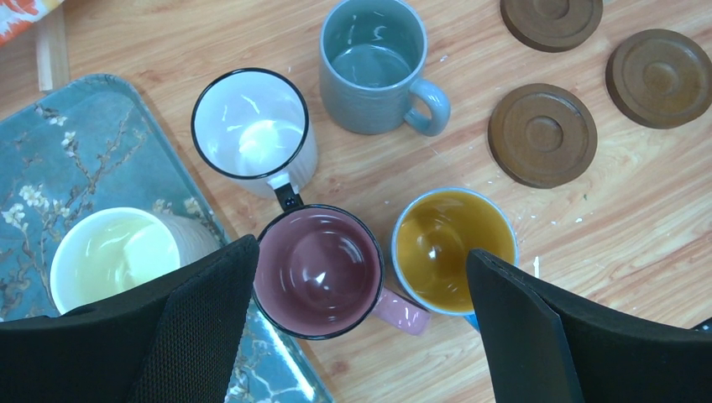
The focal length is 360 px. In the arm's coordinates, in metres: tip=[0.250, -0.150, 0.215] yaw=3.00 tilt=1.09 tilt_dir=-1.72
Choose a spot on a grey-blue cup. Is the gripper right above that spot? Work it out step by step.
Grey-blue cup: pixel (374, 63)
Where the gripper would land: (360, 268)
Offset right in the image ≈ 0.011 m
Offset up in the image ≈ 0.212 m
Image right, in the arm's axes = (cos(yaw), sin(yaw)) = (cos(3.00), sin(3.00)) = (-0.990, 0.141)
Image up, in the arm's axes = (-sin(yaw), cos(yaw)) = (-0.141, -0.990)
Move = offset right × image right + offset up × image up = 0.011 × (-0.990, 0.141) + 0.212 × (-0.141, -0.990) = (-0.041, -0.208) m
New position = tip + move = (0.250, -0.150) + (-0.041, -0.208) = (0.209, -0.358) m
Distance to move = √((-0.041)² + (-0.208)²) = 0.212 m
Lined up (within 0.02 m)? 0.212 ≥ 0.02, so no
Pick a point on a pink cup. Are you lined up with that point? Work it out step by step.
Pink cup: pixel (319, 269)
Where the gripper would land: (360, 268)
Offset right in the image ≈ -0.038 m
Offset up in the image ≈ 0.000 m
Image right, in the arm's axes = (cos(yaw), sin(yaw)) = (cos(3.00), sin(3.00)) = (-0.990, 0.141)
Image up, in the arm's axes = (-sin(yaw), cos(yaw)) = (-0.141, -0.990)
Move = offset right × image right + offset up × image up = -0.038 × (-0.990, 0.141) + 0.000 × (-0.141, -0.990) = (0.038, -0.005) m
New position = tip + move = (0.250, -0.150) + (0.038, -0.005) = (0.288, -0.155) m
Distance to move = √(0.038² + (-0.005)²) = 0.038 m
Lined up (within 0.02 m)? 0.038 ≥ 0.02, so no
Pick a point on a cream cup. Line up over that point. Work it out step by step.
Cream cup: pixel (113, 252)
Where the gripper would land: (360, 268)
Offset right in the image ≈ -0.210 m
Offset up in the image ≈ 0.008 m
Image right, in the arm's axes = (cos(yaw), sin(yaw)) = (cos(3.00), sin(3.00)) = (-0.990, 0.141)
Image up, in the arm's axes = (-sin(yaw), cos(yaw)) = (-0.141, -0.990)
Move = offset right × image right + offset up × image up = -0.210 × (-0.990, 0.141) + 0.008 × (-0.141, -0.990) = (0.207, -0.038) m
New position = tip + move = (0.250, -0.150) + (0.207, -0.038) = (0.457, -0.188) m
Distance to move = √(0.207² + (-0.038)²) = 0.210 m
Lined up before moving (within 0.02 m)? 0.210 ≥ 0.02, so no
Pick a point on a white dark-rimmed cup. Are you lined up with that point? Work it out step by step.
White dark-rimmed cup: pixel (252, 126)
Where the gripper would land: (360, 268)
Offset right in the image ≈ -0.101 m
Offset up in the image ≈ 0.125 m
Image right, in the arm's axes = (cos(yaw), sin(yaw)) = (cos(3.00), sin(3.00)) = (-0.990, 0.141)
Image up, in the arm's axes = (-sin(yaw), cos(yaw)) = (-0.141, -0.990)
Move = offset right × image right + offset up × image up = -0.101 × (-0.990, 0.141) + 0.125 × (-0.141, -0.990) = (0.082, -0.138) m
New position = tip + move = (0.250, -0.150) + (0.082, -0.138) = (0.332, -0.288) m
Distance to move = √(0.082² + (-0.138)²) = 0.161 m
Lined up (within 0.02 m)? 0.161 ≥ 0.02, so no
